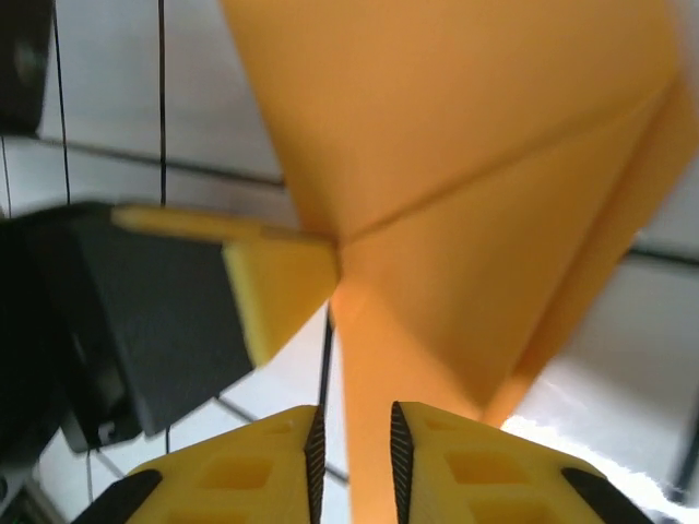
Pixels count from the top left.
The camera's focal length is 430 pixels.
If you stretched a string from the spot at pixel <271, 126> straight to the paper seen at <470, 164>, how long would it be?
About 7.3 centimeters apart.
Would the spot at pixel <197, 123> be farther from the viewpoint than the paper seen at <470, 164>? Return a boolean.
true
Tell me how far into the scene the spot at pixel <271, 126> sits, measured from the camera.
That's 14.9 centimeters.
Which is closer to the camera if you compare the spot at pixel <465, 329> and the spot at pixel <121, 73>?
The spot at pixel <465, 329> is closest.
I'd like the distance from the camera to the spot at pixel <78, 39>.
Around 21.7 centimeters.
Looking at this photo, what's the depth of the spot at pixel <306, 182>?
It's 14.4 centimeters away.
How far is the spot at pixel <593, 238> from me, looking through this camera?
Approximately 9.6 centimeters.
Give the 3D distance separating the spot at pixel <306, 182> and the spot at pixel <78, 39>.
16.9 centimeters or so.
